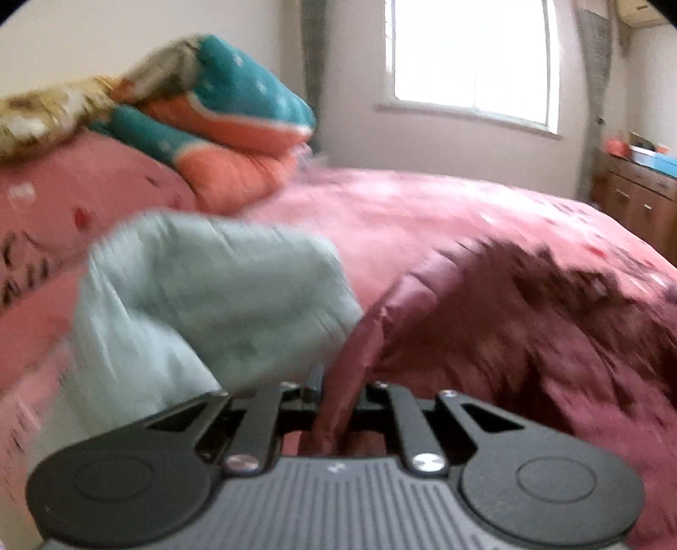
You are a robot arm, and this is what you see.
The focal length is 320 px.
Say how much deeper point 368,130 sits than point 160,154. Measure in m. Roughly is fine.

I'd say 1.7 meters.

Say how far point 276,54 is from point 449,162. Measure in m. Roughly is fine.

Approximately 1.5 meters.

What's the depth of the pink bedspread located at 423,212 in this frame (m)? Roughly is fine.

It's roughly 0.8 meters from the lens.

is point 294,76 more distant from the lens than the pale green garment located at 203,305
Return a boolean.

True

